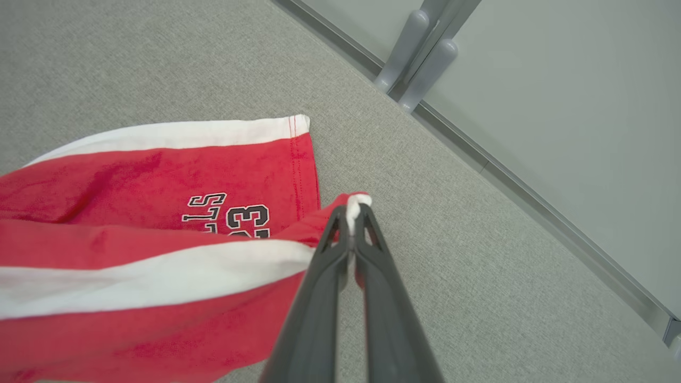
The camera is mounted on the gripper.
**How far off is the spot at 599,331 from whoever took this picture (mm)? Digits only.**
276

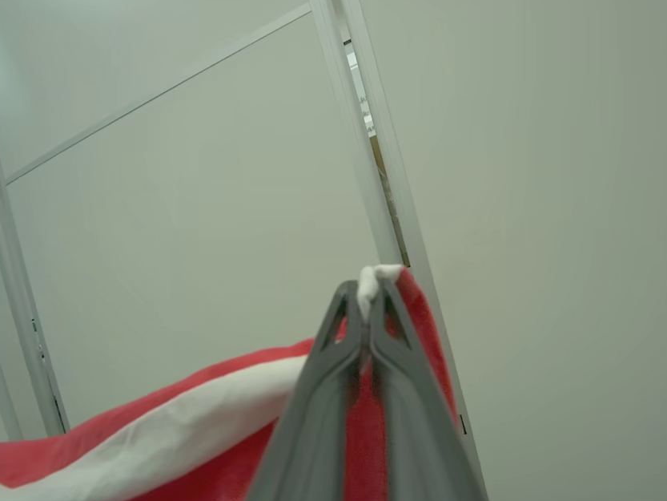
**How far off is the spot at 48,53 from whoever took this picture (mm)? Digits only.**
962

